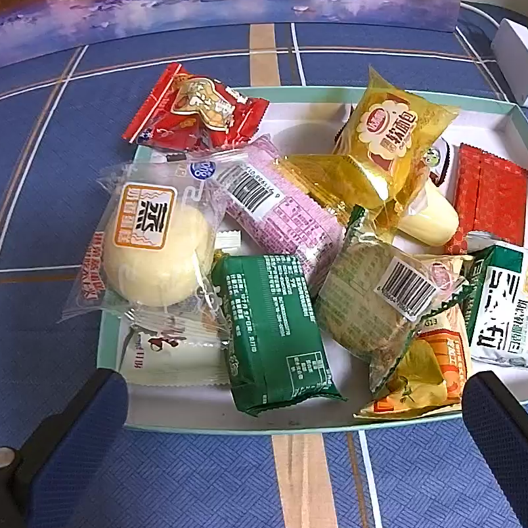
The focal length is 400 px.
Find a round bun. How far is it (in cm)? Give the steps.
Location: (151, 278)
Opposite edges: (113, 288), (214, 234)
Size in the image = sqrt((214 - 113)**2 + (288 - 234)**2) = 115 px
Physical size ~ 5.3 cm
Depth = focal length * physical size / size in the image = 400 * 5.3 / 115 = 18.4 cm
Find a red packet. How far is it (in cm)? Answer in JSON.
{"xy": [187, 111], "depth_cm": 23.6}
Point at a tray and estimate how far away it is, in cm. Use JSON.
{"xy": [304, 117], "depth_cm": 30.0}
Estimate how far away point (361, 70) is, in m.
0.345
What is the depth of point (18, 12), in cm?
32.7
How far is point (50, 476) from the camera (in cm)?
6.2
